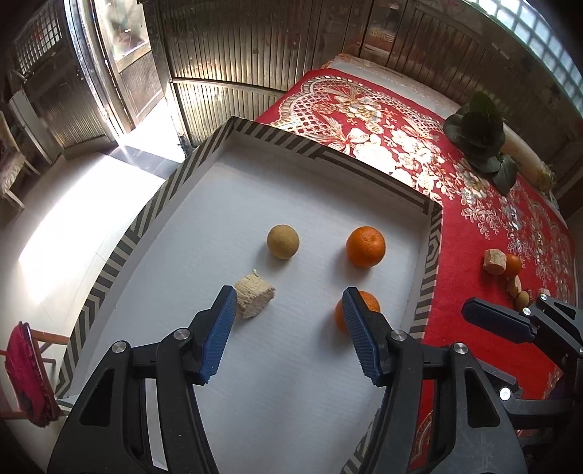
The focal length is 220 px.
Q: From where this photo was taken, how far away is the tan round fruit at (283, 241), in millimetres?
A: Approximately 161 mm.
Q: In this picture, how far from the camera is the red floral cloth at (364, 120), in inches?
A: It's roughly 10.5 in from the lens.
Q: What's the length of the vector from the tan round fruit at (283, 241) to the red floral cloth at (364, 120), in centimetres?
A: roughly 22.4 cm
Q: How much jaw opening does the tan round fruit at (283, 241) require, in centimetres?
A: Best guess: 2.5 cm.
